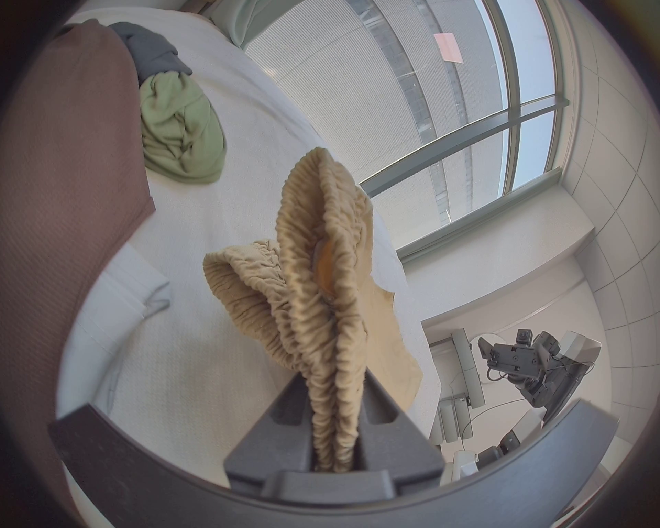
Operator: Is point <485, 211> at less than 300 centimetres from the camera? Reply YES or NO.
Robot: YES
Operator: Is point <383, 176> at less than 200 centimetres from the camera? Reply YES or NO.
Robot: YES
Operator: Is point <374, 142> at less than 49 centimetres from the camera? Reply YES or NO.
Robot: NO
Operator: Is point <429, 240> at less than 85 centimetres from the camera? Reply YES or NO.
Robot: NO
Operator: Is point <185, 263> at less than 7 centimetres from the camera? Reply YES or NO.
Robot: NO
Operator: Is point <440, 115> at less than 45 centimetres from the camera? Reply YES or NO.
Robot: NO
